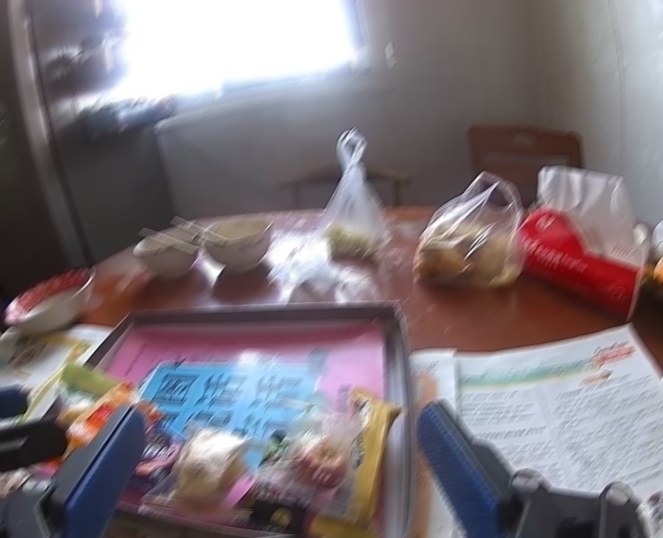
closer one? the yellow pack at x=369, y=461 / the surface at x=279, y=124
The yellow pack at x=369, y=461
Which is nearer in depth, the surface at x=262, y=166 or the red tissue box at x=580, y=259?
The red tissue box at x=580, y=259
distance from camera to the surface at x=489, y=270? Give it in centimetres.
Approximately 41.7 cm
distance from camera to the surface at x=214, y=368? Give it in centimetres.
Approximately 32.5 cm
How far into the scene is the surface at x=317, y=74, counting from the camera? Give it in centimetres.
Approximately 123.9 cm
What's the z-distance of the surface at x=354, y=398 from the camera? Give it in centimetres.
Approximately 24.6 cm
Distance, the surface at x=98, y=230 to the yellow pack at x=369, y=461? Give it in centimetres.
Approximately 107.2 cm
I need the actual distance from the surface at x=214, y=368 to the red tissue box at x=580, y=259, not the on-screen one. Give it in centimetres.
Approximately 43.1 cm
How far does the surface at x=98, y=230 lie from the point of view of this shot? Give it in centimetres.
Approximately 94.6 cm
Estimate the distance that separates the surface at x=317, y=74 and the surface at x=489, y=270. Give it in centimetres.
Approximately 112.4 cm
